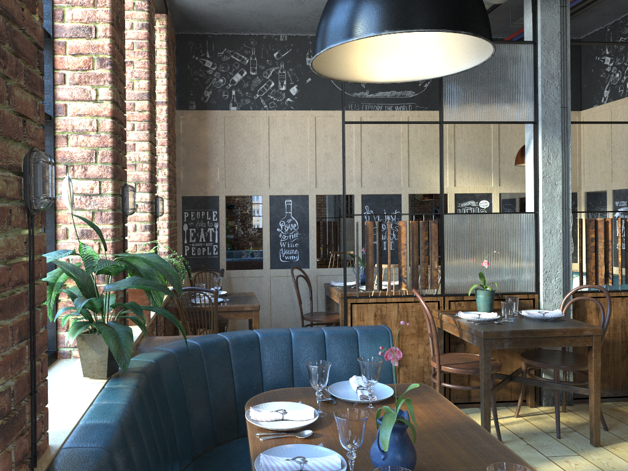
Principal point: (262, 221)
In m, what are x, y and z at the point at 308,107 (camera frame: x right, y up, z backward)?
(0.47, 1.19, -5.64)

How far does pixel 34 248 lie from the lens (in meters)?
1.31

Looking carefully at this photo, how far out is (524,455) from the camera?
316cm

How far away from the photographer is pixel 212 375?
2.54 m

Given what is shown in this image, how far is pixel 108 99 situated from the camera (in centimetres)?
230

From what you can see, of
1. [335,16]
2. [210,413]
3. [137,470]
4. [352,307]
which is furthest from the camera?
[352,307]

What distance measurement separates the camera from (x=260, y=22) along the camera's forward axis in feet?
17.4

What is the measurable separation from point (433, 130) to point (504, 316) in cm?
278

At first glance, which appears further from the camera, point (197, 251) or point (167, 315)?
point (197, 251)

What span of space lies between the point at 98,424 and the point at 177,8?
4.21 meters

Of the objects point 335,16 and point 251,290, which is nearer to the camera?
point 335,16

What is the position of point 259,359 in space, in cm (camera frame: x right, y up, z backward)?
(-1, -69, -269)

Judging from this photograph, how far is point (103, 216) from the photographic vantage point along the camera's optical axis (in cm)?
230

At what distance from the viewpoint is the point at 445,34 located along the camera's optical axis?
174cm

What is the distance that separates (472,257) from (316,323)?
6.37 feet

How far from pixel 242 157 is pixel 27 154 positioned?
4.40 m

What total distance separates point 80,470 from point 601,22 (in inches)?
243

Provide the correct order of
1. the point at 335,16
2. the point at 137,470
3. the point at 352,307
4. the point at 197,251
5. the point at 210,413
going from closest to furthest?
the point at 335,16
the point at 137,470
the point at 210,413
the point at 352,307
the point at 197,251

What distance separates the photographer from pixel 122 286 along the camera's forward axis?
1.91m

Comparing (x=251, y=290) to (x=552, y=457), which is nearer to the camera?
(x=552, y=457)

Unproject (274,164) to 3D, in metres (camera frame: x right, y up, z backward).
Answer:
(0.12, 0.59, -5.60)

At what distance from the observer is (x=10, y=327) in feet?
3.81

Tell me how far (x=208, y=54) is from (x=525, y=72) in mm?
3018
